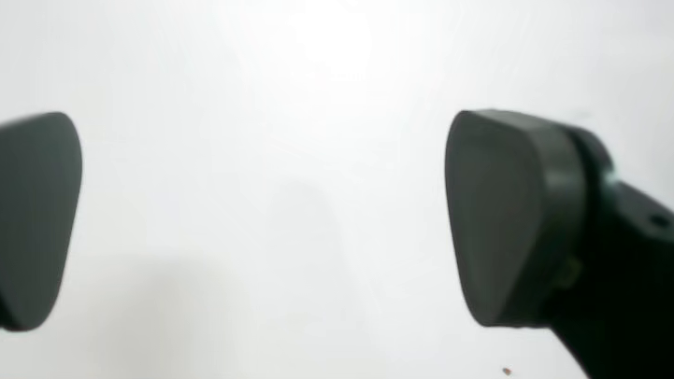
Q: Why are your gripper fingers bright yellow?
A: They aren't yellow; they're dark grey.
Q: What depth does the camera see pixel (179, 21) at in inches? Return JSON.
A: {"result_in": 9.6}
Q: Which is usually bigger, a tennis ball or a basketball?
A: A basketball.
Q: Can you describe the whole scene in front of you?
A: A bright white surface fills most of the view, with faint shadows on it and a tiny brown speck near the bottom right. My dark gripper fingers come in from the left and right edges, with nothing held between them.
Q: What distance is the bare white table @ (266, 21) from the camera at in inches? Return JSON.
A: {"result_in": 9.3}
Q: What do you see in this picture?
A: I see my two dark gripper fingers, open, in front of a plain white surface that is almost empty.
